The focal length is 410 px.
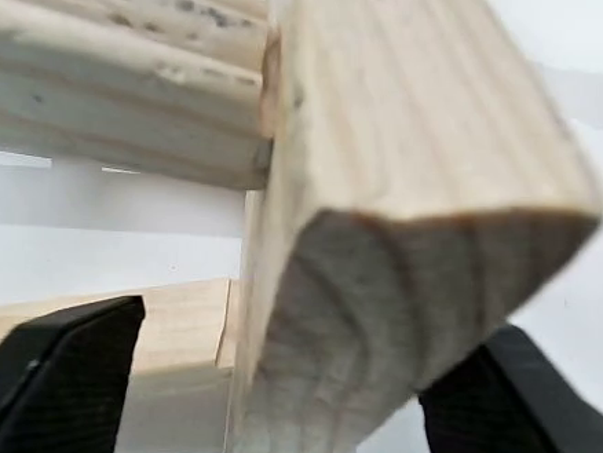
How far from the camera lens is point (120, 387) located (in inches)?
3.25

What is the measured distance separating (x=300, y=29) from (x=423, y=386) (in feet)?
0.162

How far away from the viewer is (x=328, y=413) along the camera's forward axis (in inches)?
2.64

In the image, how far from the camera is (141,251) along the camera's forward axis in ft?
0.642

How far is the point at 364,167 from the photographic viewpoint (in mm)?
38

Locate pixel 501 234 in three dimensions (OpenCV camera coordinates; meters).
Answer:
(0.017, 0.001, 0.038)

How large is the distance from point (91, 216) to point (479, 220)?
211 millimetres

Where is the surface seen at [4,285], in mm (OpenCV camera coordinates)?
(-133, 26, 176)

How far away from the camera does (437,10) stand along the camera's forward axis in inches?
2.24

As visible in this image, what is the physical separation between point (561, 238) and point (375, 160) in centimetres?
1.7

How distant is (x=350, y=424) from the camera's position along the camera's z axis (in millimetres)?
70

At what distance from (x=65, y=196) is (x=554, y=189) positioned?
231 mm

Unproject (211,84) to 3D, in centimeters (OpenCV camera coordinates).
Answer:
(-1.3, -2.1, 6.4)

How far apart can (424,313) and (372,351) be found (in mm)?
11

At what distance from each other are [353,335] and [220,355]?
3.96 inches

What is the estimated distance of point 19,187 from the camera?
21.8 cm

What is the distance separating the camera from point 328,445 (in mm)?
78

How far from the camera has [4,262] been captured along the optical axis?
185 millimetres
